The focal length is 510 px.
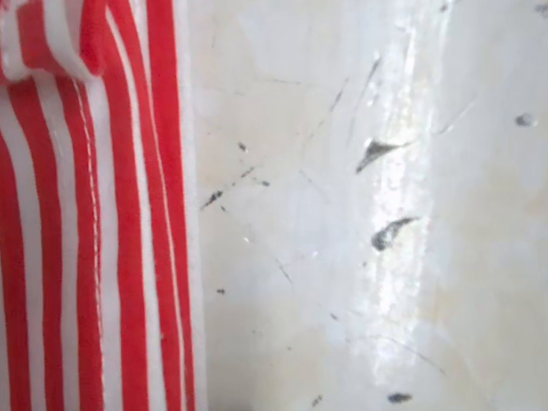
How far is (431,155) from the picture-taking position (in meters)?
0.103

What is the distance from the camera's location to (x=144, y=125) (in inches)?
3.37

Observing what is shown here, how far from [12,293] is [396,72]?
81mm

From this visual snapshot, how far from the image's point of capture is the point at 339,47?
0.098 meters

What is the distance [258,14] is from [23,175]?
51 millimetres

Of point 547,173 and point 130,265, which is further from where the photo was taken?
point 547,173

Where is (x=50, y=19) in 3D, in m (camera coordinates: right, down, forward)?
(-0.035, -0.027, 0.073)

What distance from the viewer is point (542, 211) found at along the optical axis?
0.108 meters

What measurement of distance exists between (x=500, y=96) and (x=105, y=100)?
0.070m

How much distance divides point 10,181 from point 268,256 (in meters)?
0.051

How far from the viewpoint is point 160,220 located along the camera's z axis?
89 mm

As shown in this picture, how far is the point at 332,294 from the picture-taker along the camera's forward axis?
105 millimetres

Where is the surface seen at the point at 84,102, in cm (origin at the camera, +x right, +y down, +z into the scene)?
(-3.2, -1.6, 8.1)

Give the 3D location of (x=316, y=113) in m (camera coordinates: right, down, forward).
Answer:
(0.007, -0.016, 0.099)

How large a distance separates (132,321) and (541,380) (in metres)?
0.078

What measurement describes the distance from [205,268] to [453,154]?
0.049 metres

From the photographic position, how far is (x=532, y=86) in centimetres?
10.4

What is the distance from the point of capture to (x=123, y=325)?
0.087 meters

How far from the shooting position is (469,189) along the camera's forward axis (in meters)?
0.106

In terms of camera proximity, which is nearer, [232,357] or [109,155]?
[109,155]
